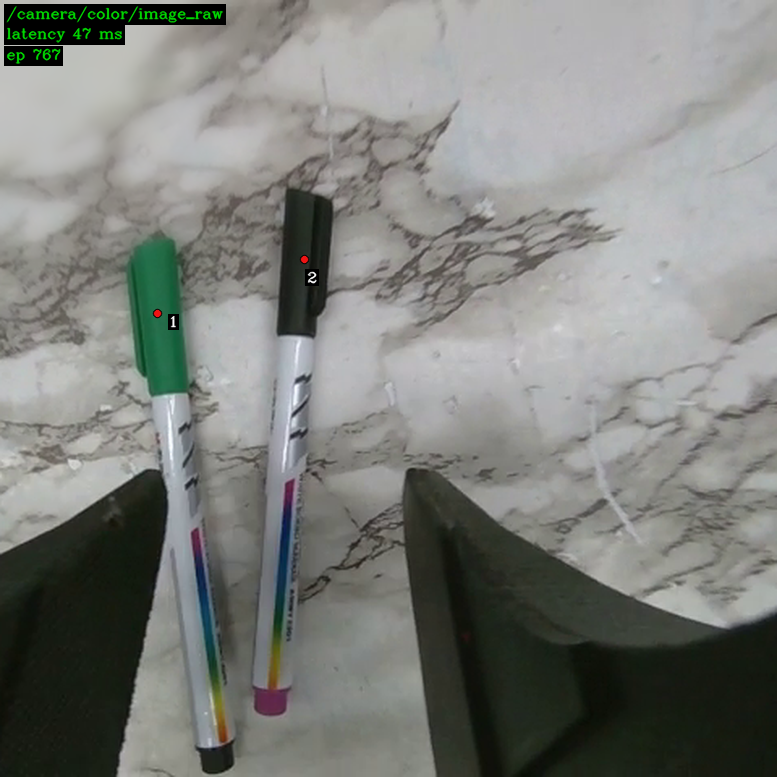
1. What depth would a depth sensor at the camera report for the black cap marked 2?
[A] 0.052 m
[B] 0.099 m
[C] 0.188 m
C
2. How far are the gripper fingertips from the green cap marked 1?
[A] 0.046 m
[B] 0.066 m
B
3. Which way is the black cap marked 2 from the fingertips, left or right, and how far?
0.004 m to the right.
